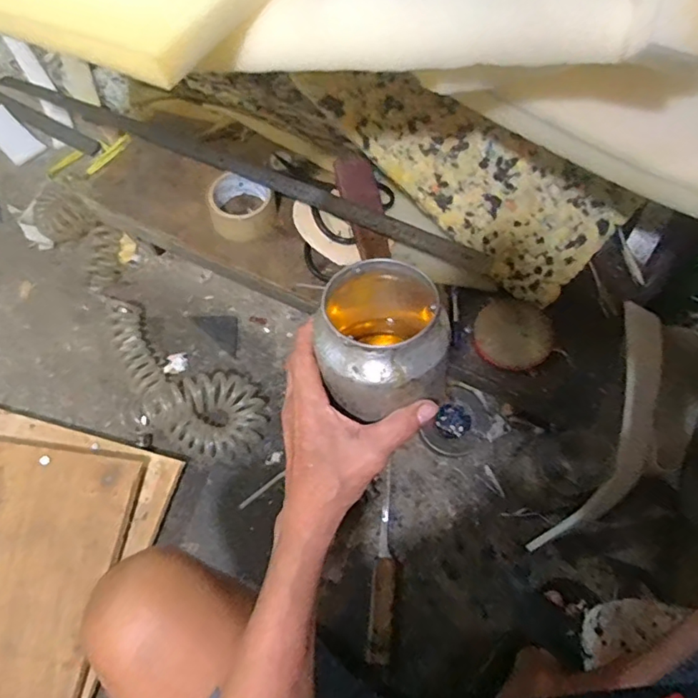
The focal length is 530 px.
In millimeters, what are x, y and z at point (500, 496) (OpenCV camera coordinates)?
(235, 230, 825)

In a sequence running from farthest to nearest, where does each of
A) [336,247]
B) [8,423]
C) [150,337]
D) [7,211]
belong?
1. [7,211]
2. [150,337]
3. [8,423]
4. [336,247]

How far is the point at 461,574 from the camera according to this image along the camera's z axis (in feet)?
2.580

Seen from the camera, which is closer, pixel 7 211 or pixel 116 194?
pixel 116 194

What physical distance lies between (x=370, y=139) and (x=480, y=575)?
24.84 inches

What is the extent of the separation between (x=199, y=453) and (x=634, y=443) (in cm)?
61.9

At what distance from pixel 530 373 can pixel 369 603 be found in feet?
1.309

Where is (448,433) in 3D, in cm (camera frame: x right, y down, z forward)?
(15.9, 13.5, 85.0)

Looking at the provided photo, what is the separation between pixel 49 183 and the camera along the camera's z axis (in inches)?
40.12

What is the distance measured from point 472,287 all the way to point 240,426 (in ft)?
1.350

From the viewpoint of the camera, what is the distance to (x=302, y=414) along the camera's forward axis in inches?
15.03

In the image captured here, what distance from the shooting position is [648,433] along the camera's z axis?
2.300 ft

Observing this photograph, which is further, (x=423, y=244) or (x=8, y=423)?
(x=8, y=423)

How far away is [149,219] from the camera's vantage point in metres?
0.789

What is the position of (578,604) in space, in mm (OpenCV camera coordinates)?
(328, 365, 757)

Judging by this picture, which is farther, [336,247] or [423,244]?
[336,247]

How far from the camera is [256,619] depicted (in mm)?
362

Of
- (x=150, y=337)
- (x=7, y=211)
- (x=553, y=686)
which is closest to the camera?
(x=553, y=686)

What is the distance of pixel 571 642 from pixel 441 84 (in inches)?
28.40

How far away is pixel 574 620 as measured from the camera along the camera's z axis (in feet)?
2.436

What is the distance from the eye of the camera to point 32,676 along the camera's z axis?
0.675 metres

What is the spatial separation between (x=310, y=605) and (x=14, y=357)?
31.52 inches

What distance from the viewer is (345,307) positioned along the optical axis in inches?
17.79
